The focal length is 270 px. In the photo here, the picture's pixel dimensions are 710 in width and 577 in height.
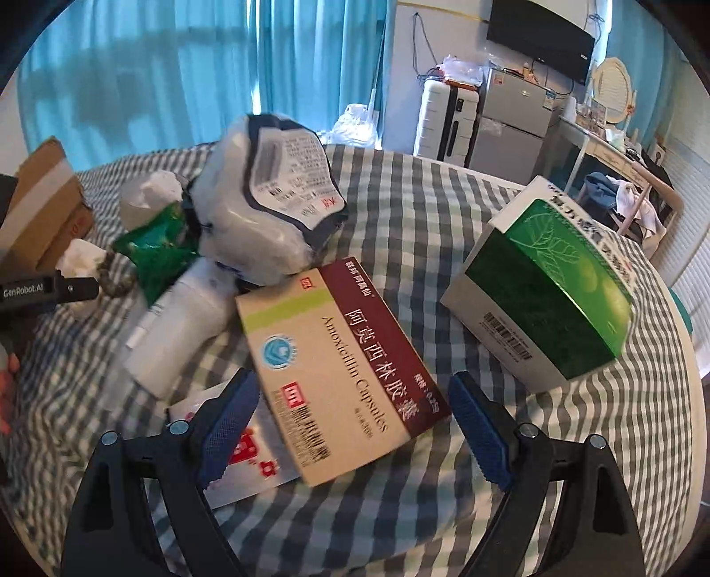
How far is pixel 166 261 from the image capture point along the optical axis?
15.9 centimetres

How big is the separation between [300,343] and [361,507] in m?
0.09

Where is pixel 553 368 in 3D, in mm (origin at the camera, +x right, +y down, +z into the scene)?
(102, 36, 111)

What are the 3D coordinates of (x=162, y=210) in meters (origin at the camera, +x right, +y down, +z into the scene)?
(-0.155, -0.071, 0.172)

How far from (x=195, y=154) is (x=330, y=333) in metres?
0.30

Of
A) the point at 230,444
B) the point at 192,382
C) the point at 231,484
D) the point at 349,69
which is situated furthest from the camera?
the point at 349,69

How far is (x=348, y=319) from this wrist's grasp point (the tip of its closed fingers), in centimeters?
2.7

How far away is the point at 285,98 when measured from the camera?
1495mm

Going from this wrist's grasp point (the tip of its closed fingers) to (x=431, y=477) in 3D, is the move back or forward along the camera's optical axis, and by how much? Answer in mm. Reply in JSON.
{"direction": "back", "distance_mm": 19}

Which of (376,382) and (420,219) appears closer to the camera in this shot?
(376,382)

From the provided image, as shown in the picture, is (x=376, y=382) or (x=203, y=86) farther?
(x=203, y=86)

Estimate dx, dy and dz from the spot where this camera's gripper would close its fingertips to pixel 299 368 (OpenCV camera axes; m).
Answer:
(-0.026, -0.005, -0.009)

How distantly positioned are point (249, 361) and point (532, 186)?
0.610 feet

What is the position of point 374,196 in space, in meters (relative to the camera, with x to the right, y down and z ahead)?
(0.015, -0.082, 0.210)

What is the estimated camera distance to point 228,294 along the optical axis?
0.477 feet

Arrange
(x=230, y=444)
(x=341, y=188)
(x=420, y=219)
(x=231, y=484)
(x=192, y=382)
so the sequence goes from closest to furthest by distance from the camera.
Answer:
(x=230, y=444) → (x=231, y=484) → (x=192, y=382) → (x=420, y=219) → (x=341, y=188)

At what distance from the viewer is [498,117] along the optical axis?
3.306 feet

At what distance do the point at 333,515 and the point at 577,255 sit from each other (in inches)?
6.47

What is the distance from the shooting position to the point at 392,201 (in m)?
0.20

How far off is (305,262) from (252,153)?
54 mm

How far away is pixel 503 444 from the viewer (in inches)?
2.44

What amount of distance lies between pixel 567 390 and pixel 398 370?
0.11m

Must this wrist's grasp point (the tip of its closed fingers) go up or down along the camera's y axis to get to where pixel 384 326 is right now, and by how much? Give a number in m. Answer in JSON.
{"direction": "up", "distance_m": 0.023}

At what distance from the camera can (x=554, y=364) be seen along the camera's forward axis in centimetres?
10.9

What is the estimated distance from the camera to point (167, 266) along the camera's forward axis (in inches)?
6.29

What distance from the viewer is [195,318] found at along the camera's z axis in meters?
0.13
